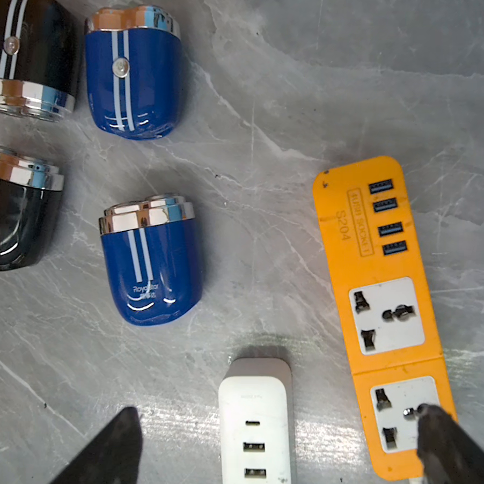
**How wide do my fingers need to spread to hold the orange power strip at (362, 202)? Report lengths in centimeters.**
around 4.8 cm

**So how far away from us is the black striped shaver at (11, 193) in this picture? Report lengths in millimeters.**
around 216 mm

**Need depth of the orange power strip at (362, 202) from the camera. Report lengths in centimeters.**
around 19.3 cm

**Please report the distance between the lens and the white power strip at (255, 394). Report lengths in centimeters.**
around 20.6 cm

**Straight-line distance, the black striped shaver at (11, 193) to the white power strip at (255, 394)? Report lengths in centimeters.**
around 18.2 cm

